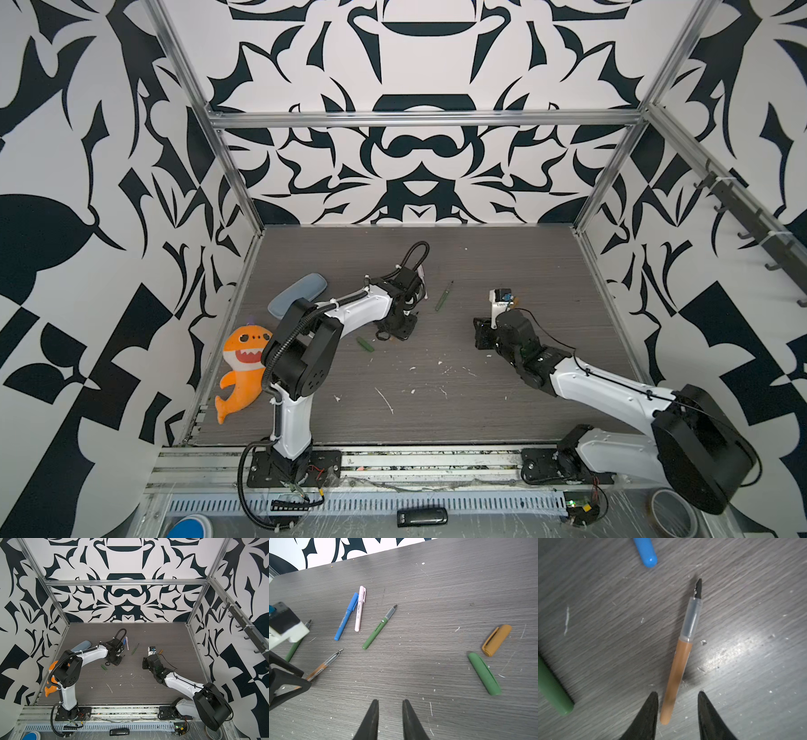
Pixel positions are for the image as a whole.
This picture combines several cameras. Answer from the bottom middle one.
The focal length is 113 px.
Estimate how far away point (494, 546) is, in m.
0.28
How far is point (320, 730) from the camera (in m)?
0.20
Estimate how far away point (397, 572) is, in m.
0.33
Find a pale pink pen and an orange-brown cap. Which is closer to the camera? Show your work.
Pale pink pen: pixel (359, 609), depth ≈ 29.2 cm
Orange-brown cap: pixel (497, 640), depth ≈ 17.6 cm
Depths: 17.6 < 29.2
Closer: orange-brown cap
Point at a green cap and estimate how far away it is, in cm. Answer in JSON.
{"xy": [485, 673], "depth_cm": 16.1}
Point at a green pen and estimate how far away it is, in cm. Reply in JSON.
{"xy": [378, 628], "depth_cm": 24.8}
